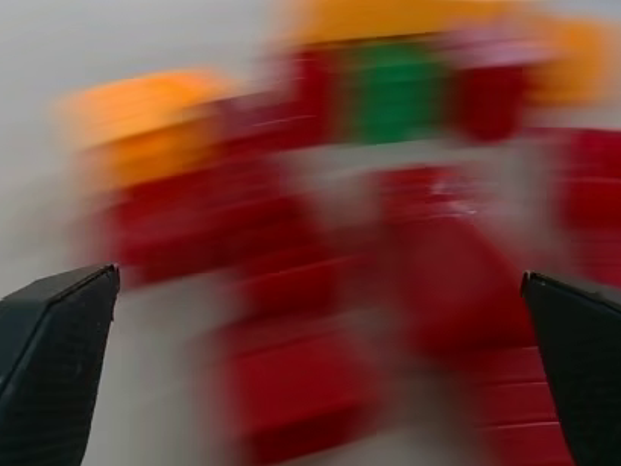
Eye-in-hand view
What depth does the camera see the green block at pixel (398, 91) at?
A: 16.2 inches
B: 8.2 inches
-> B
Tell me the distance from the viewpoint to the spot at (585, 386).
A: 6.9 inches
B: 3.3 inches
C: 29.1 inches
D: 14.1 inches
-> B
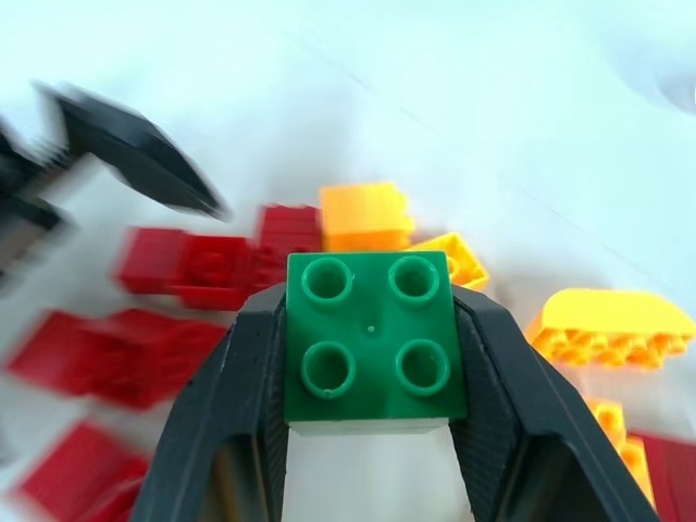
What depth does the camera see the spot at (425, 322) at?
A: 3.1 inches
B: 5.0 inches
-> A
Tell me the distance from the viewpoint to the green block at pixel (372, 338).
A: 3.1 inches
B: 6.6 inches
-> A
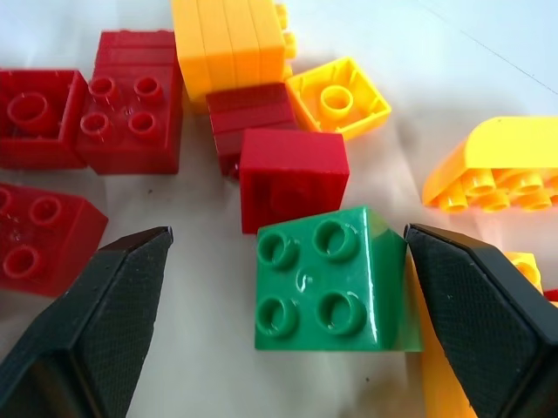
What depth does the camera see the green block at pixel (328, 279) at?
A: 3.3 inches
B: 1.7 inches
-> A
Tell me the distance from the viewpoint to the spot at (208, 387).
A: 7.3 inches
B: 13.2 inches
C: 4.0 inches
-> C
